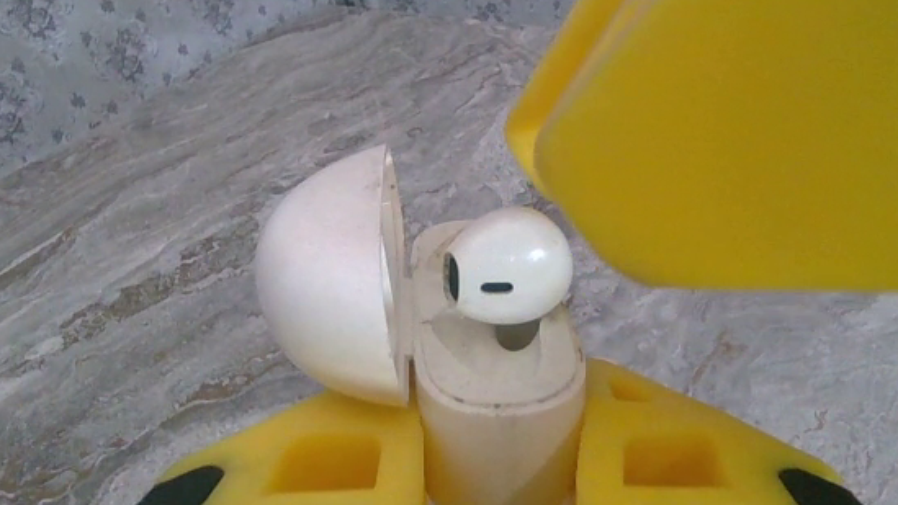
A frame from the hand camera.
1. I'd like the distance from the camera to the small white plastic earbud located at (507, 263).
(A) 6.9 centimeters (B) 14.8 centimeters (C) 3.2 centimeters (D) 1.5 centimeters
(A)
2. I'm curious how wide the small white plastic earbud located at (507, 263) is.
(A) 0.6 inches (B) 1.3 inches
(A)
